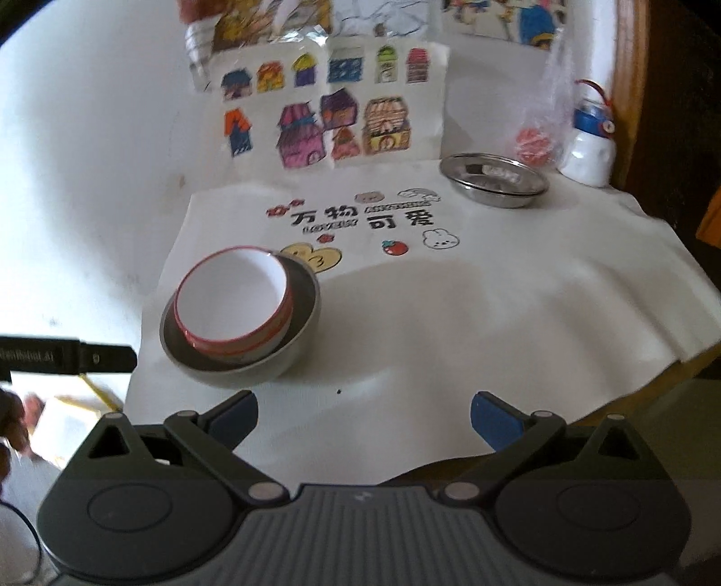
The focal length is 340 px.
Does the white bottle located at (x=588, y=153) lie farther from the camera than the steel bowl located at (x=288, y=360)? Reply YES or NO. YES
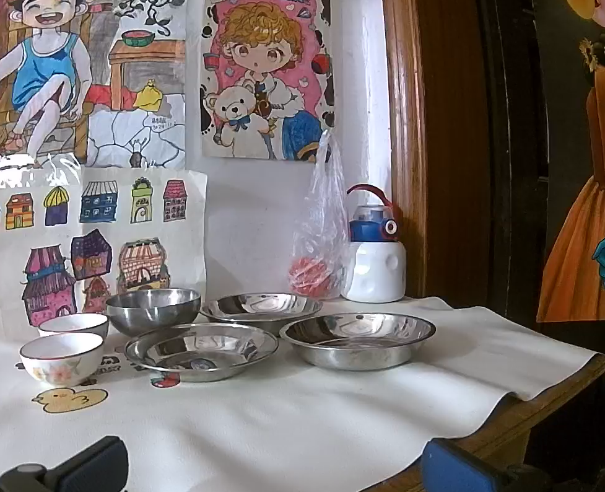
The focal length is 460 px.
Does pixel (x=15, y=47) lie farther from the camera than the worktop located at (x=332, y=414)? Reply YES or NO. YES
